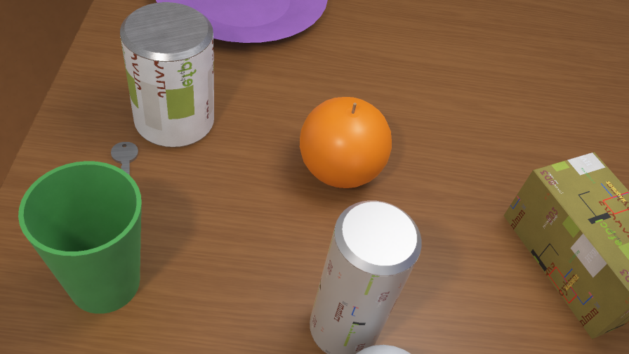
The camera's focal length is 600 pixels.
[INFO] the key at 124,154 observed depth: 20.9 inches
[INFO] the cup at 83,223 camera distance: 17.2 inches
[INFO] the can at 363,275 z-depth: 13.6 inches
